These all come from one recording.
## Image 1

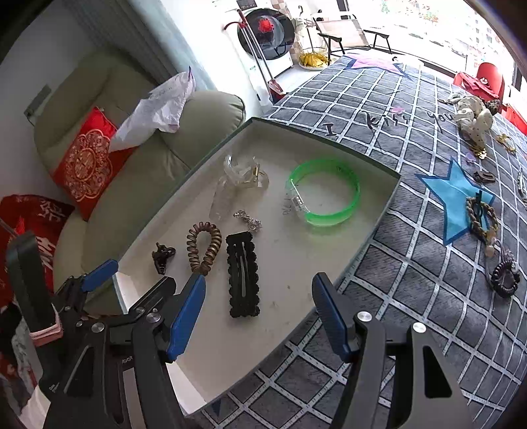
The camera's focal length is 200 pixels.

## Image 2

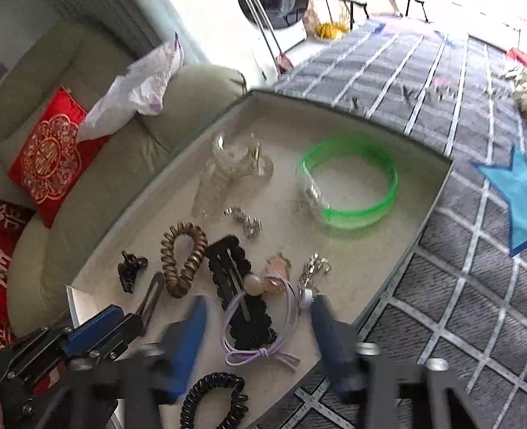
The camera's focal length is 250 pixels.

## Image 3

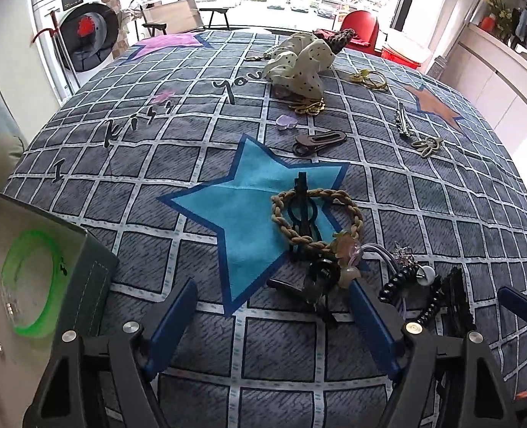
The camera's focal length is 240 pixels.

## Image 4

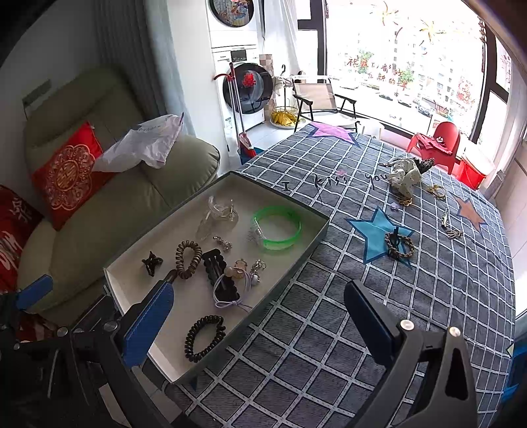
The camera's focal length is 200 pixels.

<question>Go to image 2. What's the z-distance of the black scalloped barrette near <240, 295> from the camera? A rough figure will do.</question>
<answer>~15 cm</answer>
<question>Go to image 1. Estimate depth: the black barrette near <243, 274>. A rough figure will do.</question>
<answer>~18 cm</answer>
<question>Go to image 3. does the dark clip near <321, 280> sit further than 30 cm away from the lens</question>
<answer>no</answer>
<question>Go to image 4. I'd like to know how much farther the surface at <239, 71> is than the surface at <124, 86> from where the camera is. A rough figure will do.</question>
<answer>~58 cm</answer>
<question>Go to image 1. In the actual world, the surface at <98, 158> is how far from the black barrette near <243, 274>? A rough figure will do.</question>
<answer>~84 cm</answer>
